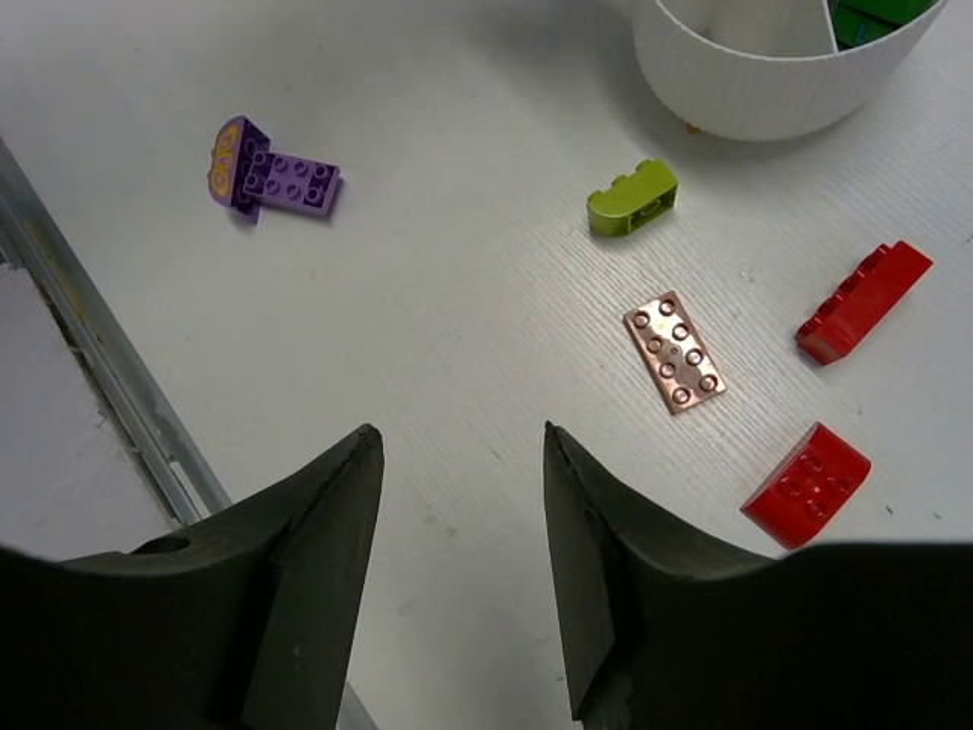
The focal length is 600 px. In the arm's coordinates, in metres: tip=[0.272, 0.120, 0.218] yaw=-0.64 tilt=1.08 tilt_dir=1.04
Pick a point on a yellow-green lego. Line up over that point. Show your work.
Yellow-green lego: at (636, 198)
Going straight down, the gripper lands at: (546, 466)
Offset right in the picture: about 0.054 m
Offset up in the picture: about 0.145 m
Picture right, in the arm's axes = (cos(yaw), sin(yaw)) = (cos(-0.64), sin(-0.64)) = (0.802, -0.597)
Picture up, in the arm's axes = (-sin(yaw), cos(yaw)) = (0.597, 0.802)
Move = offset right * picture right + offset up * picture up = 0.054 * (0.802, -0.597) + 0.145 * (0.597, 0.802) = (0.130, 0.084) m
Goal = tip + move = (0.272, 0.120) + (0.130, 0.084) = (0.402, 0.204) m
Distance to move = sqrt(0.130^2 + 0.084^2) = 0.155 m
Already lined up (within 0.02 m)? 0.155 >= 0.02, so no
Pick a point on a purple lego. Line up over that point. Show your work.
Purple lego: at (248, 175)
Going straight down, the gripper lands at: (546, 466)
Offset right in the picture: about -0.195 m
Offset up in the picture: about 0.189 m
Picture right, in the arm's axes = (cos(yaw), sin(yaw)) = (cos(-0.64), sin(-0.64)) = (0.802, -0.597)
Picture up, in the arm's axes = (-sin(yaw), cos(yaw)) = (0.597, 0.802)
Move = offset right * picture right + offset up * picture up = -0.195 * (0.802, -0.597) + 0.189 * (0.597, 0.802) = (-0.044, 0.268) m
Goal = tip + move = (0.272, 0.120) + (-0.044, 0.268) = (0.228, 0.388) m
Distance to move = sqrt((-0.044)^2 + 0.268^2) = 0.272 m
Already lined up (within 0.02 m)? 0.272 >= 0.02, so no
